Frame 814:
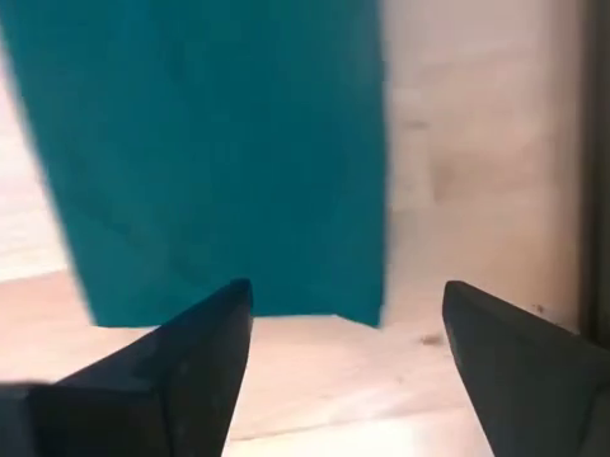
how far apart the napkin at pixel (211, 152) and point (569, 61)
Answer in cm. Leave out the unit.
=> 12.1
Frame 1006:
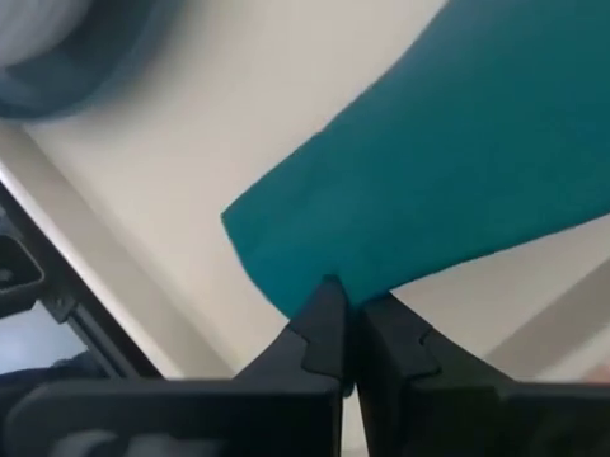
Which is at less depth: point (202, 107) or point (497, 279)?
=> point (497, 279)
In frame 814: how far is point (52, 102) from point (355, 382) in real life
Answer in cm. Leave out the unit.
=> 15.4
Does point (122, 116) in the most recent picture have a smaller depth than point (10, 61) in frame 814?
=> no
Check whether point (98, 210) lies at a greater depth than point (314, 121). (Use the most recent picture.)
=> yes
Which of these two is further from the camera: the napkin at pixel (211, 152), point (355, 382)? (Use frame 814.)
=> point (355, 382)
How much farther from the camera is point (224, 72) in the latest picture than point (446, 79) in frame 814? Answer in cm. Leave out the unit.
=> 8.5
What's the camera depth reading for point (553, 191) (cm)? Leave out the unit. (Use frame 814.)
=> 14.0
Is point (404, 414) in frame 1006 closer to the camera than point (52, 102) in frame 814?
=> yes
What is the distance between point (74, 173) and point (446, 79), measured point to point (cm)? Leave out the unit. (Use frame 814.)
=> 13.2
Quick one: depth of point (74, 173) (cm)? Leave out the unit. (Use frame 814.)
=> 14.6
